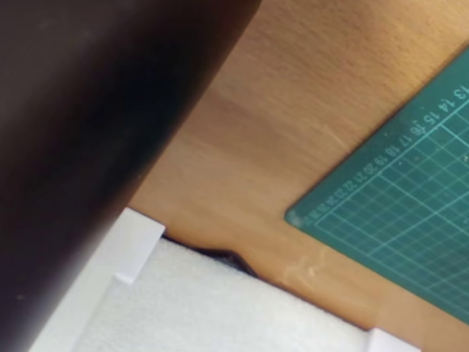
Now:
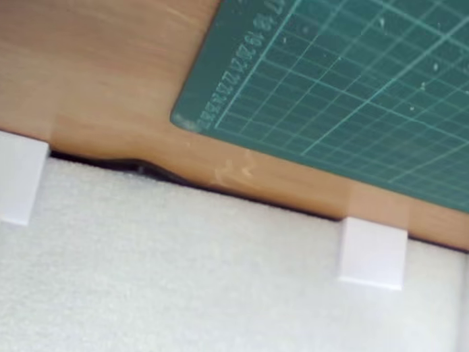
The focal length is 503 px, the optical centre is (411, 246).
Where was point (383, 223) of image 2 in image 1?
[403, 339]
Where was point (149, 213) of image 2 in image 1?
[225, 293]
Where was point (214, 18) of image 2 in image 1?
[362, 144]
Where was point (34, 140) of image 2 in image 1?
[156, 222]
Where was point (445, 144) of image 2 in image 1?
out of view
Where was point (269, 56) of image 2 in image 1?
[384, 173]
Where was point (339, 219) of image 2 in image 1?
[368, 329]
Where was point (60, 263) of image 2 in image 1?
[148, 319]
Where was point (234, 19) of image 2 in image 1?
[374, 146]
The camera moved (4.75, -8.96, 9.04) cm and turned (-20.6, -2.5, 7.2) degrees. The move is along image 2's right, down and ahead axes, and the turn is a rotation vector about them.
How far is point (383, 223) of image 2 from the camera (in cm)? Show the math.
In image 1: (403, 339)
Lens distortion: small
Corrected for the turn = (403, 339) rotated by (20.6, 2.5, -7.2) degrees = (425, 155)
Shift in y = 155 - 223 = -68 px
Pixels from centre = 155 - 246 = -91 px
Depth = (focal length × move down - pixels from centre × move ahead) / shift = (503 × (-8.96) - (-91) × 9.04) / (-68) = (-4506.88 - (-822.64)) / (-68) = -3684.24 / (-68) = 54.2 cm
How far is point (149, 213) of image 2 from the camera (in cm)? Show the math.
In image 1: (225, 293)
Lens distortion: small
Corrected for the turn = (225, 293) rotated by (20.6, 2.5, -7.2) degrees = (242, 132)
Shift in x = 242 - 149 = 93 px
Pixels from centre = 242 - 411 = -169 px
Depth = (focal length × move right - pixels from centre × move ahead) / shift = (503 × 4.75 - (-169) × 9.04) / 93 = (2389.25 - (-1527.76)) / 93 = 3917.01 / 93 = 42.1 cm
